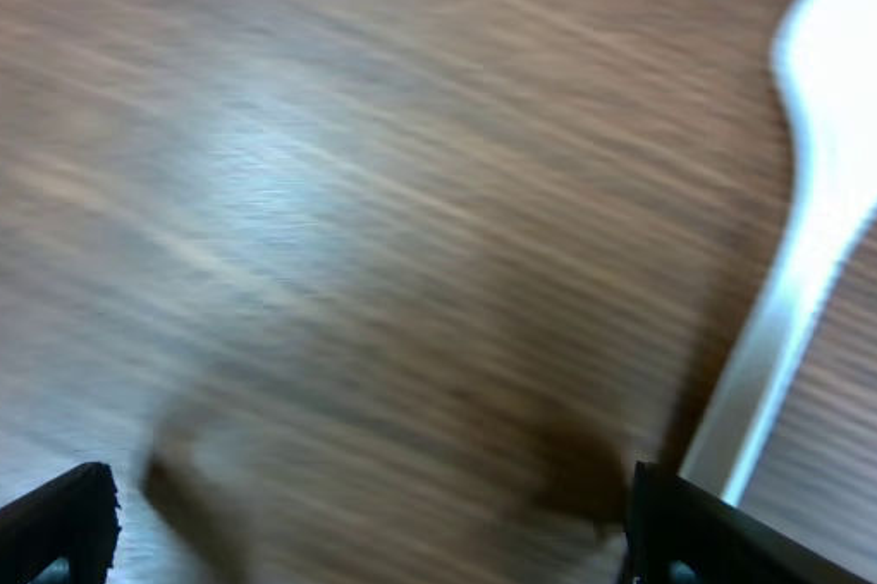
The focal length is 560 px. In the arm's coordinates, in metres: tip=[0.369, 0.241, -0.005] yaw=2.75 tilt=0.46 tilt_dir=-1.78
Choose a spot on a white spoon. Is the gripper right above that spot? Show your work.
White spoon: pixel (848, 45)
Going straight down, the gripper lands at: (372, 475)
Error right in the picture ≈ 0.081 m
Error up in the picture ≈ 0.076 m
Picture right, in the arm's axes = (cos(yaw), sin(yaw)) = (cos(2.75), sin(2.75)) = (-0.924, 0.382)
Picture up, in the arm's axes = (-sin(yaw), cos(yaw)) = (-0.382, -0.924)
Move = error right × picture right + error up × picture up = 0.081 × (-0.924, 0.382) + 0.076 × (-0.382, -0.924) = (-0.104, -0.039) m
New position = tip + move = (0.369, 0.241) + (-0.104, -0.039) = (0.265, 0.202) m
Length of the move = √((-0.104)² + (-0.039)²) = 0.111 m
Lined up (within 0.02 m)? 0.111 ≥ 0.02, so no
